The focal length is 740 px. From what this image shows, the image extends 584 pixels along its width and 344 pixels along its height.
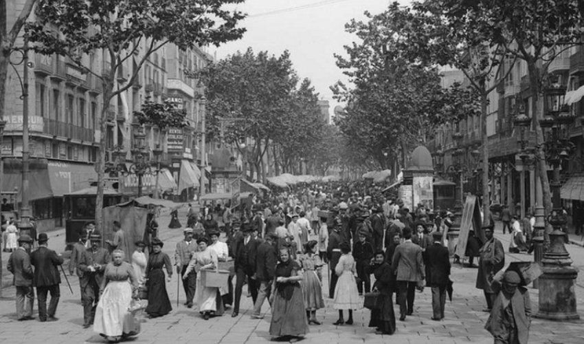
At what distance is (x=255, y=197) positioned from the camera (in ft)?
150

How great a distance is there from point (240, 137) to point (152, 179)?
288 inches

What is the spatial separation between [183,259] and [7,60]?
6.32 metres

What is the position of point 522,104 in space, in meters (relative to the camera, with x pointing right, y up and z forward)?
(6.25, 1.82, 20.02)

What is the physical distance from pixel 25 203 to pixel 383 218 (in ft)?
38.8

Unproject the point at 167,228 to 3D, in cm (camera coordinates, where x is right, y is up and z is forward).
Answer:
(-682, -310, 4031)

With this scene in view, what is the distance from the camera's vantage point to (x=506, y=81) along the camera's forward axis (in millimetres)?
50219

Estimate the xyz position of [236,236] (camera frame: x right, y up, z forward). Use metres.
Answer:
(-1.12, -1.30, 14.93)

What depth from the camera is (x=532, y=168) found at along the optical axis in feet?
126

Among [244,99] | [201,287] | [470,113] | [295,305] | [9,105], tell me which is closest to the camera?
[295,305]

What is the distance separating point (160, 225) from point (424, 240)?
92.1 feet

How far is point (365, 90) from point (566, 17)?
3028 cm

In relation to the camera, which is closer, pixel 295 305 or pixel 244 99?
pixel 295 305

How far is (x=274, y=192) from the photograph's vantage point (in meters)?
68.9

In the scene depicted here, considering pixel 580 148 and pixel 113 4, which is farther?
pixel 580 148

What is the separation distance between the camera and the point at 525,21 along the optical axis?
17.2 metres

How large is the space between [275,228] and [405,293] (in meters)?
8.68

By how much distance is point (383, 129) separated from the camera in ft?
155

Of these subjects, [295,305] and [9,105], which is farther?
[9,105]

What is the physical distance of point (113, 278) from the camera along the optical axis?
11352 millimetres

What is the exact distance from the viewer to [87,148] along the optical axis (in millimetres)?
43844

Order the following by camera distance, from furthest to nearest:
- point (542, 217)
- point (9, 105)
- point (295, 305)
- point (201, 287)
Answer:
point (9, 105)
point (542, 217)
point (201, 287)
point (295, 305)

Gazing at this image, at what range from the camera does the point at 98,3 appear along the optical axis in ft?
70.9
